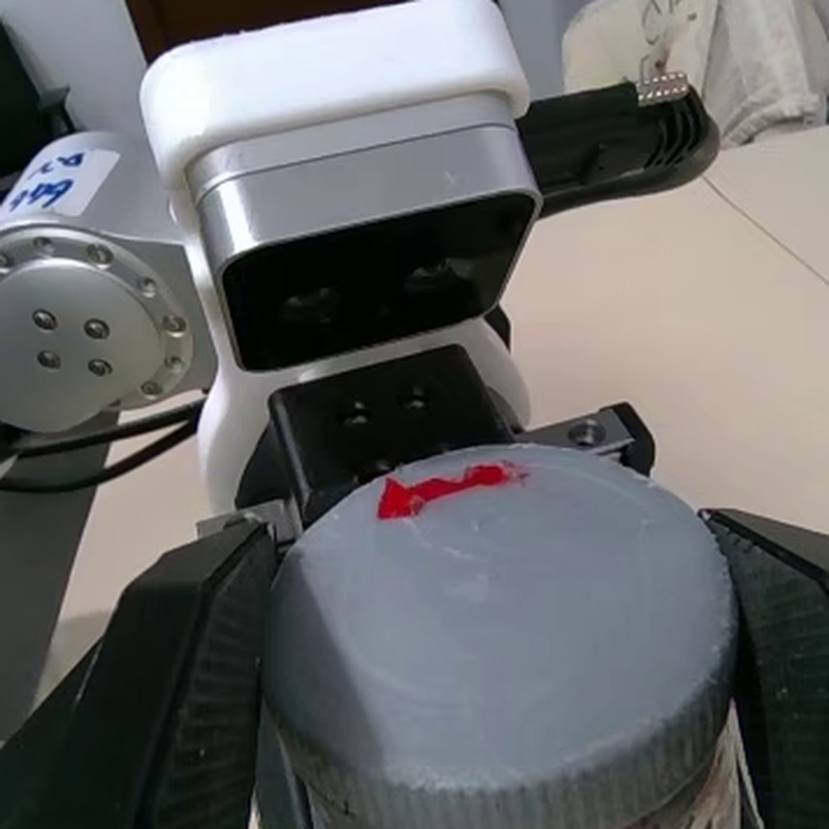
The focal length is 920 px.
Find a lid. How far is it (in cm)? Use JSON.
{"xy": [502, 630], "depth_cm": 8.4}
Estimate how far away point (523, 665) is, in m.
0.081
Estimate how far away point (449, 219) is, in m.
0.111
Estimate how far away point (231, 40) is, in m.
0.108
